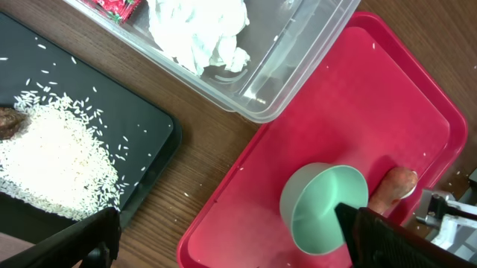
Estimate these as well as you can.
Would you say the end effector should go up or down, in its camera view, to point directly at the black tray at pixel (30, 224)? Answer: down
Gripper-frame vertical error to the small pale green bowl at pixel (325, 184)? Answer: down: 14.1 centimeters
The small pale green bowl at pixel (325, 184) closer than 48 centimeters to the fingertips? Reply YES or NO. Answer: YES
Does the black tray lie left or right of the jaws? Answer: left
